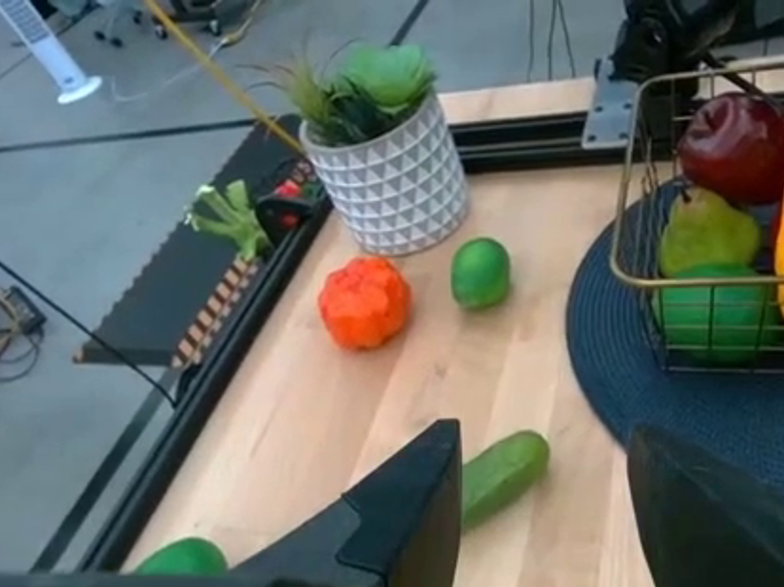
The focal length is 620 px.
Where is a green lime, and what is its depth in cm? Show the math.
Location: (483, 258)
Edge pixels: (481, 239), (481, 307)
Size in pixels = 307 - 239 = 68 px
True size ≈ 5.7 cm
Depth = focal length · true size / size in pixels = 620 · 5.7 / 68 = 52.0 cm
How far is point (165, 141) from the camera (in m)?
3.116
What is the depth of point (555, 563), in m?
0.373
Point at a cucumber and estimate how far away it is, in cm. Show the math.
Location: (508, 466)
Edge pixels: (481, 453), (515, 498)
Size in pixels = √((515 - 481)² + (498 - 453)²) = 56 px
True size ≈ 3.6 cm
Depth = focal length · true size / size in pixels = 620 · 3.6 / 56 = 39.9 cm
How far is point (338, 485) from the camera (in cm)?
45.0
